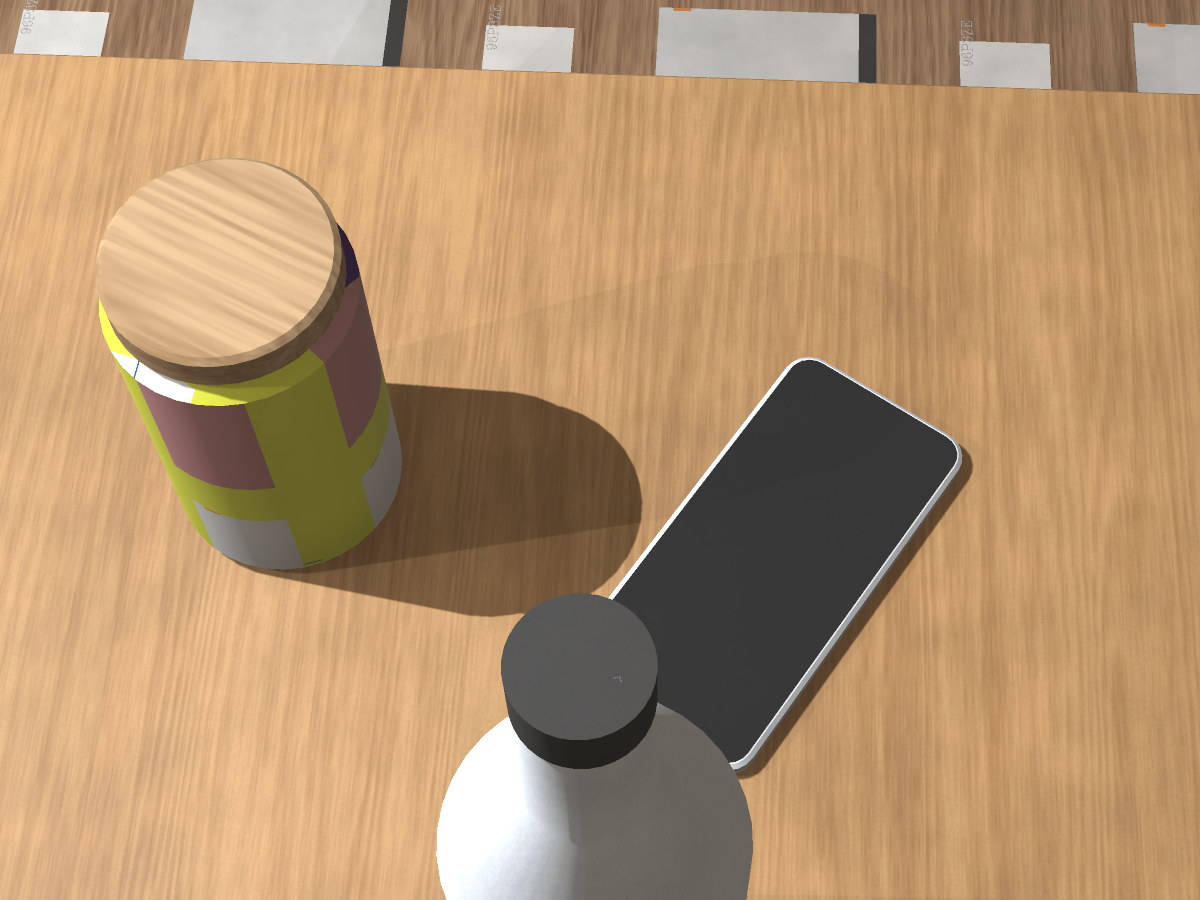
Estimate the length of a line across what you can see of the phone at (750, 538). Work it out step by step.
Physical size ≈ 7.3 cm
Endpoints: (688, 494), (856, 614)
Size in the image = sqrt((856 - 688)^2 + (614 - 494)^2) = 206 px
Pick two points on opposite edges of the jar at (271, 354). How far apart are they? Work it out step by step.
Physical size ≈ 7.8 cm
Endpoints: (141, 415), (368, 309)
Size in the image = sqrt((368 - 141)^2 + (415 - 309)^2) = 251 px
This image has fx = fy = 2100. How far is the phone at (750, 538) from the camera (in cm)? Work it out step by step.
Depth = focal length * physical size / size in the image = 2100 * 7.3 / 206 = 74.4 cm
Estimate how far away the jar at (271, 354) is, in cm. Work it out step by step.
Depth = focal length * physical size / size in the image = 2100 * 7.8 / 251 = 65.3 cm
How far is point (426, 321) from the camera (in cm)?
78.6
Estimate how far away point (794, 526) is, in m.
0.735
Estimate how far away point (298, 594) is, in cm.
73.7
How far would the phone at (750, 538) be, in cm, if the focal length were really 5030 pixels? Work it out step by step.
Depth = focal length * physical size / size in the image = 5030 * 7.3 / 206 = 178.2 cm
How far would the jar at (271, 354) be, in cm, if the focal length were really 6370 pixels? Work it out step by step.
Depth = focal length * physical size / size in the image = 6370 * 7.8 / 251 = 198.0 cm
